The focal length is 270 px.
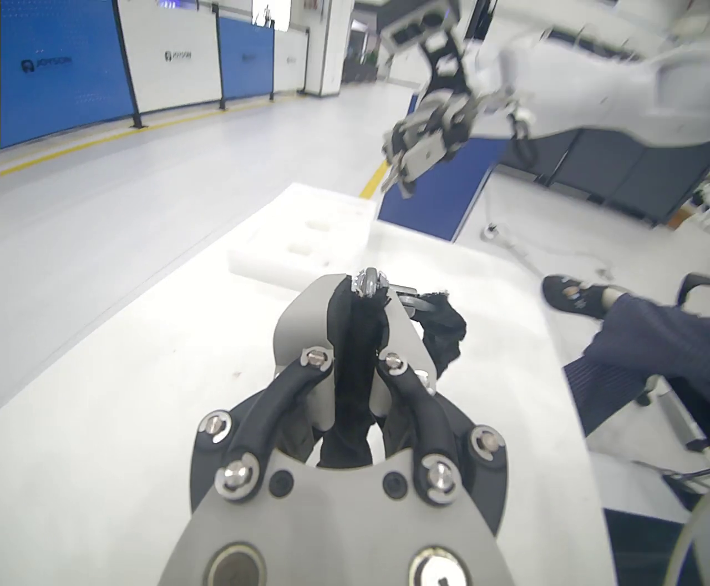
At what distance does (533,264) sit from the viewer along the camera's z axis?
192.4 centimetres

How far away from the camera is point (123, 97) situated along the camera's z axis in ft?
7.684

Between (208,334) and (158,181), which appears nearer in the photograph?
(208,334)

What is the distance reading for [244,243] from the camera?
0.400 meters

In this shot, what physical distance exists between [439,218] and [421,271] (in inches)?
34.17

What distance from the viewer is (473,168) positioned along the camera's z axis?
101.1 cm

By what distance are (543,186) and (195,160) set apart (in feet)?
13.539

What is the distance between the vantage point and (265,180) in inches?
85.85

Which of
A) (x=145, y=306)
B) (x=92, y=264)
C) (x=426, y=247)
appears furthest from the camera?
(x=92, y=264)

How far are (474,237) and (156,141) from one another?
9.899 ft

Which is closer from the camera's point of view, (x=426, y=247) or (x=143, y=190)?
(x=426, y=247)

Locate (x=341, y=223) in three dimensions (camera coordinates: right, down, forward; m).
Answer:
(0.005, -0.139, 0.498)

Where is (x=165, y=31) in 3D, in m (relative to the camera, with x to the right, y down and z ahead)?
(-1.813, -2.768, 2.480)

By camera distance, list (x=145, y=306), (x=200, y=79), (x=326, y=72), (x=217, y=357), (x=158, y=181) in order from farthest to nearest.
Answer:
(x=326, y=72) → (x=200, y=79) → (x=158, y=181) → (x=145, y=306) → (x=217, y=357)

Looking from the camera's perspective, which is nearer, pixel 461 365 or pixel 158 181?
pixel 461 365

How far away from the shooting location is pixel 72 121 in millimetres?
2010

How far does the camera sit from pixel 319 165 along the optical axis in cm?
262.1

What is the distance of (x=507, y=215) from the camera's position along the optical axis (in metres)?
2.516

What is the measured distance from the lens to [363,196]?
2.263m

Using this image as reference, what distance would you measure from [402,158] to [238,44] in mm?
4641

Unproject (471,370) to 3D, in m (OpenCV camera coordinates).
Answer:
(0.176, 0.096, 0.348)

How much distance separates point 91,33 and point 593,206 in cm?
552.0

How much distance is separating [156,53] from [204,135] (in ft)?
3.152
